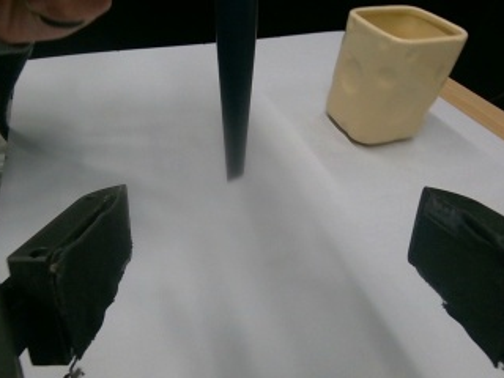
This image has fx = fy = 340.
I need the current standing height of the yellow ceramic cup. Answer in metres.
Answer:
I'd say 0.111 m.
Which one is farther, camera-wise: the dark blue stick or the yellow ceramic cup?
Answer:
The more distant is the yellow ceramic cup.
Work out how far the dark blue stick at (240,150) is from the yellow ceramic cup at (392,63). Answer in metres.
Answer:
Estimated: 0.193 m.
